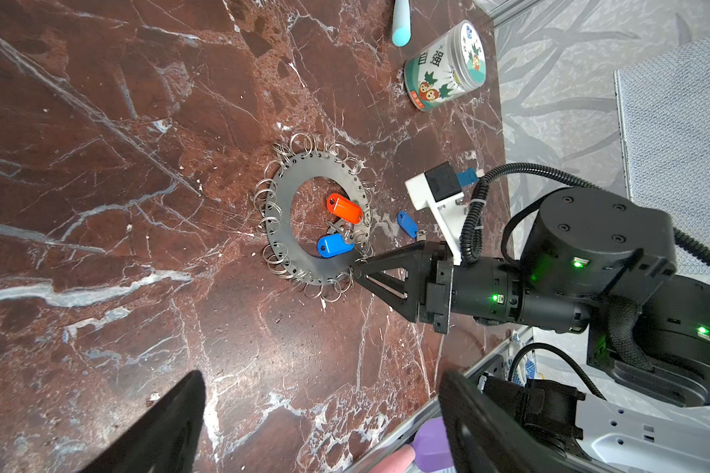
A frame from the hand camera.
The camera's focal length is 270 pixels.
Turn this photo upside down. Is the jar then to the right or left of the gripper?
left
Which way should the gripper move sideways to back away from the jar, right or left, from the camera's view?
left
